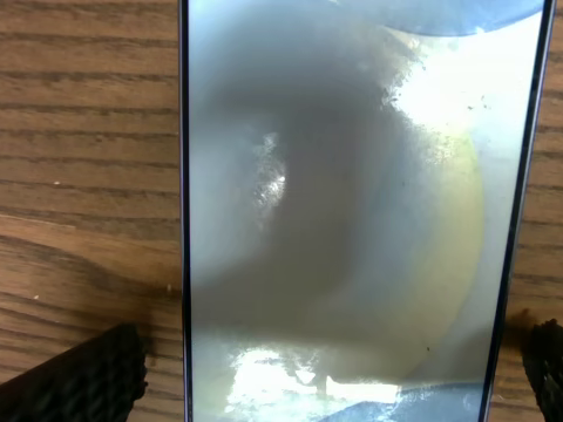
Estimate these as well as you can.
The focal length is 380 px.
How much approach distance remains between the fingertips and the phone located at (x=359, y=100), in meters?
0.020 meters
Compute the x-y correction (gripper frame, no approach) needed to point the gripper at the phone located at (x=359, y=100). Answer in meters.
right: 0.008 meters / up: 0.057 meters
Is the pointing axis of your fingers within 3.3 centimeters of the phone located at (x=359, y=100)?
nope
